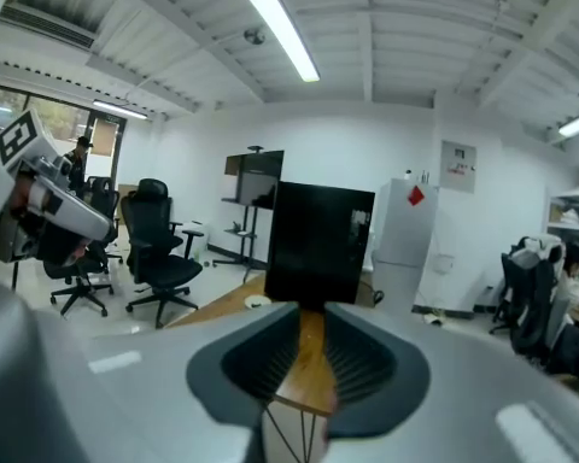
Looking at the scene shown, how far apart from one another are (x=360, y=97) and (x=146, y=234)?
300.9cm

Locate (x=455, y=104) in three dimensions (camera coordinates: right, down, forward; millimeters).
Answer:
(2080, -1607, 1427)

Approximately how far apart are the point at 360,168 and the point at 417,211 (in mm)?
944

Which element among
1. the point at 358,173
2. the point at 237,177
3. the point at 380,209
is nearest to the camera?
the point at 380,209

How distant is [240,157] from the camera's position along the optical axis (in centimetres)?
258.1

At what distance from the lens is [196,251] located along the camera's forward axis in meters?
3.044

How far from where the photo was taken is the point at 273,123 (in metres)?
2.580

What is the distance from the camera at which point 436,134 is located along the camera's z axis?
160.1 centimetres

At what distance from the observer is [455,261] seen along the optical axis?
164.8 centimetres

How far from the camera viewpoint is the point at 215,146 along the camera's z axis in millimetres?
3074

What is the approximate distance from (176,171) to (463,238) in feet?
16.749

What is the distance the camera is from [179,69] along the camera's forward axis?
198.0cm

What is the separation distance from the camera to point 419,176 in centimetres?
180.9

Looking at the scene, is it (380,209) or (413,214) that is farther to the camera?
(380,209)

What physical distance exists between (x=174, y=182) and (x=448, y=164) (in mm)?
4822

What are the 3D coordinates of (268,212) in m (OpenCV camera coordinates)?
(-0.312, -0.273, 2.662)

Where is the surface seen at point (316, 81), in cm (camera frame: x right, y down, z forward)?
(33.4, -209.2, 204.4)

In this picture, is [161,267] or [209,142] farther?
[209,142]

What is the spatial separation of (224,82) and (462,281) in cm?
445.9

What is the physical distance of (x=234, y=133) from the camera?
9.482 ft

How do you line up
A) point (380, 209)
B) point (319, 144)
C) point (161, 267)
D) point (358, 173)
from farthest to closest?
point (319, 144) → point (358, 173) → point (380, 209) → point (161, 267)

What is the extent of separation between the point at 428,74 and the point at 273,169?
2.284 meters
